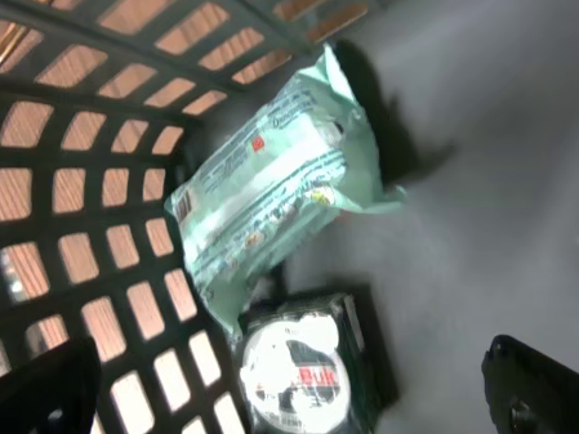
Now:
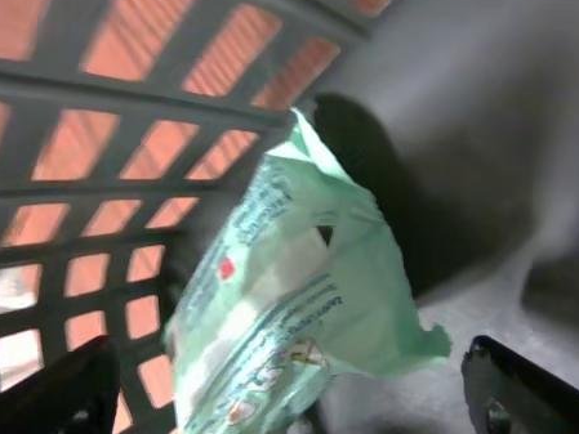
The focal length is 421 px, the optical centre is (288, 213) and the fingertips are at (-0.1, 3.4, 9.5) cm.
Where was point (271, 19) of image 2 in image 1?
out of view
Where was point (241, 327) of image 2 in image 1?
[267, 182]
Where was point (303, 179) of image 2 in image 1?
[321, 93]
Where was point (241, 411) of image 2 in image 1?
[256, 239]
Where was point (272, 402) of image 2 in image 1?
[277, 236]
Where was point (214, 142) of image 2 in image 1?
[265, 54]
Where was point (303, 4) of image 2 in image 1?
out of view
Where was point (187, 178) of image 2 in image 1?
[232, 77]
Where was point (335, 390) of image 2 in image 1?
[298, 254]
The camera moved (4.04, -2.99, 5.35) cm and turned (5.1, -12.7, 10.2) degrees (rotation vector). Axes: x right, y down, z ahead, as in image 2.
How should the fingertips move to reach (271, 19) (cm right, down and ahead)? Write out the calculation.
Same point in image 1: out of view, so can't triangulate
Depth by eye: about 9.0 cm
Right of the camera = (x - centre x) * depth / focal length = (271 - 288) * 9.0 / 421 = -0.4 cm
Down from the camera = (y - centre y) * depth / focal length = (19 - 213) * 9.0 / 421 = -4.1 cm
From the fingertips = (right, down, depth) - fingertips = (-0.4, -4.1, 9.0) - (-0.1, 3.4, 9.5) = (-0.3, -7.5, -0.5) cm
Between the fingers? no
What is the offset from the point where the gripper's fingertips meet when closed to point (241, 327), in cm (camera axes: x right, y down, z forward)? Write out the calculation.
Same point in image 1: (267, 182)
Lens distortion: small
With the camera's turn undone = (267, 182) rotated by (-5.1, 12.7, -10.2) degrees = (359, 215)
Disparity in x = 359 - 241 = 118 px
Pixels from centre = 359 - 288 = 71 px
Depth = (focal length * move right - pixels from centre * move ahead) / disparity = (421 * 4.04 - 71 * 5.35) / 118 = (1700.84 - 379.85) / 118 = 1320.99 / 118 = 11.2 cm
Right of the camera = (x - centre x) * depth / focal length = (241 - 288) * 11.2 / 421 = -1.3 cm
Down from the camera = (y - centre y) * depth / focal length = (327 - 213) * 11.2 / 421 = 3.0 cm
From the fingertips = (right, down, depth) - fingertips = (-1.3, 3.0, 11.2) - (-0.1, 3.4, 9.5) = (-1.2, -0.4, 1.7) cm
Between the fingers? no
